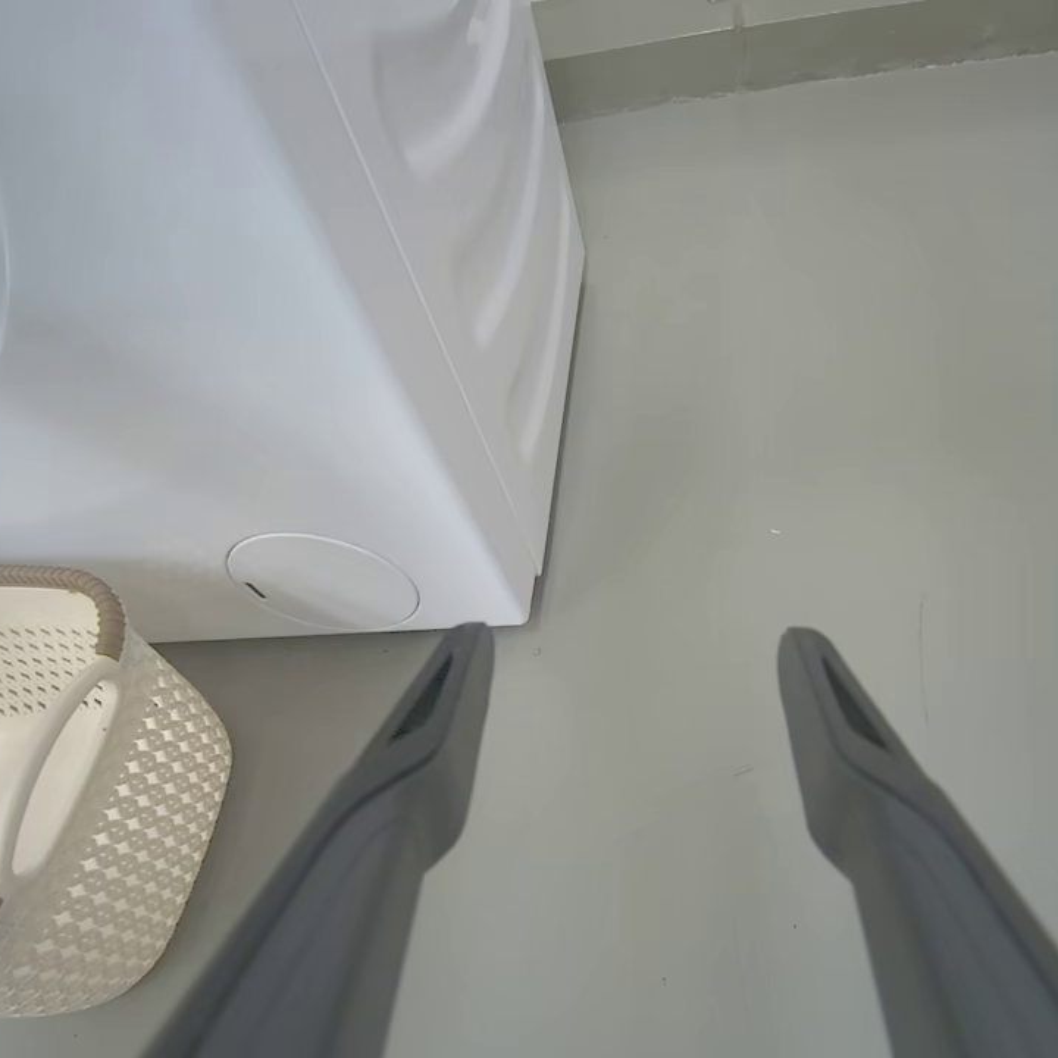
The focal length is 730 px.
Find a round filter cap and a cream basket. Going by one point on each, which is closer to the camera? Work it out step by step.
Round filter cap: at (322, 581), depth ~ 40.8 cm
Cream basket: at (143, 795), depth ~ 35.5 cm
Comparison: 35.5 < 40.8
Closer: cream basket
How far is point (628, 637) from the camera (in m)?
0.445
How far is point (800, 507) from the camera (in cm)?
47.9
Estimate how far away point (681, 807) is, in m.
0.380
